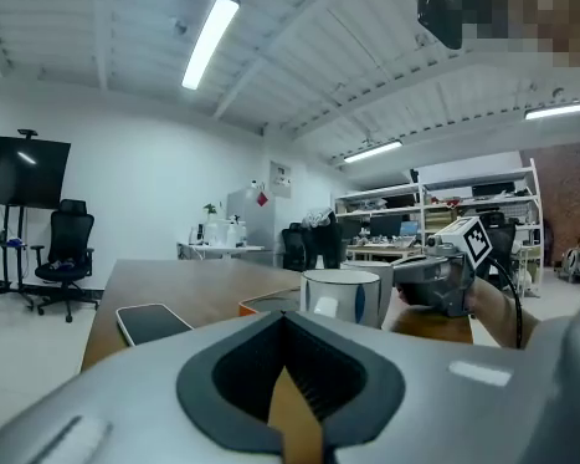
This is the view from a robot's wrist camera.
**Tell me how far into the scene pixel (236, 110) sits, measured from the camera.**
2.73 m

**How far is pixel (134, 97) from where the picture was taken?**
1.79 m

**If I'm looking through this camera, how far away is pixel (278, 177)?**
3.36 m

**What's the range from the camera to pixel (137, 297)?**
0.28 m

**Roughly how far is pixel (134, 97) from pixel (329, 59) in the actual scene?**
2.70 m

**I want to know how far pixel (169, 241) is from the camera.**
2.23 m

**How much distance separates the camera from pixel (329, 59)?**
1.72 m

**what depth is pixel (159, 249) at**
2.15 m

